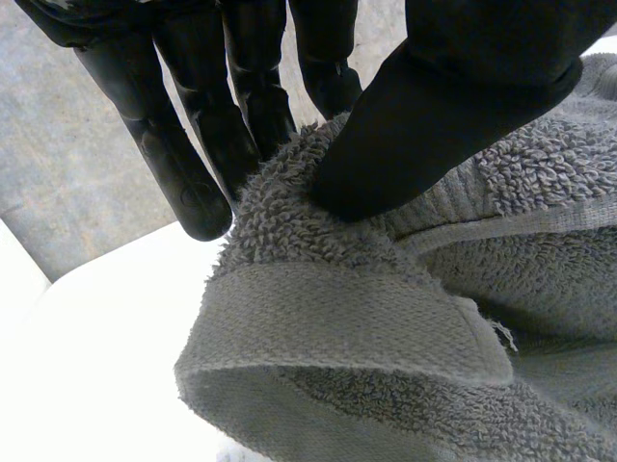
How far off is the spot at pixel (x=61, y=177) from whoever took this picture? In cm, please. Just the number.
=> 63.7
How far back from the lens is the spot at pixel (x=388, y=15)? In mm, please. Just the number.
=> 732
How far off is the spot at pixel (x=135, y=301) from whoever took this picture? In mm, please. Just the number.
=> 455
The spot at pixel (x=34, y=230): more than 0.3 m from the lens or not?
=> Yes
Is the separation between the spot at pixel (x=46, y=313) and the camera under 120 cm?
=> Yes
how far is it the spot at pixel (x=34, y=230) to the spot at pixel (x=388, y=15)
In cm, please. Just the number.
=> 76.2
